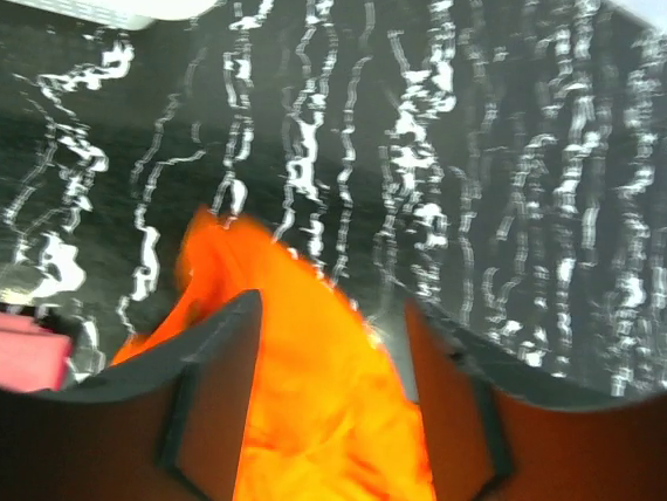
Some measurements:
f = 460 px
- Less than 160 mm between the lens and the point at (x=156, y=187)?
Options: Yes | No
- No
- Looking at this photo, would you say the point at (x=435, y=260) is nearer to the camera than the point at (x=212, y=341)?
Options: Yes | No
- No
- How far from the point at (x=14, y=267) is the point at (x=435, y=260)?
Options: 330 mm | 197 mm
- 330 mm
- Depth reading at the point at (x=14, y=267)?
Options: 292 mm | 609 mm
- 292 mm
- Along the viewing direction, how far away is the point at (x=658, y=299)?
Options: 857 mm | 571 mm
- 571 mm
